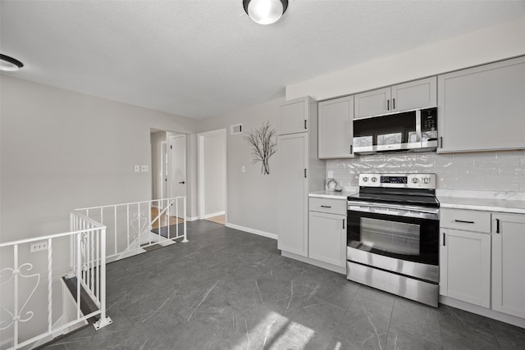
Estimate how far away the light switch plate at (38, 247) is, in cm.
295.5
